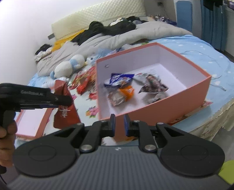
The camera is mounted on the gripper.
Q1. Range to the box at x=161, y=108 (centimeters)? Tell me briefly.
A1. Roughly 21.4 cm from the viewpoint.

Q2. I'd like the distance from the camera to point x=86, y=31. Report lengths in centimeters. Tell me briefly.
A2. Estimated at 105.9 cm.

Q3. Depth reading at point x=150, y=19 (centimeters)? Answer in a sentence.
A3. It's 135.9 cm away.

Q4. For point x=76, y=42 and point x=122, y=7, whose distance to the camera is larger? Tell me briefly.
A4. Farther: point x=122, y=7

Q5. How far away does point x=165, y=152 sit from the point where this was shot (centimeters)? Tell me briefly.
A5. 4.9 cm or so.

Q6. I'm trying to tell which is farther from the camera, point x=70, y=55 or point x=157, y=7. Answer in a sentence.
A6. Point x=157, y=7 is the farther one.

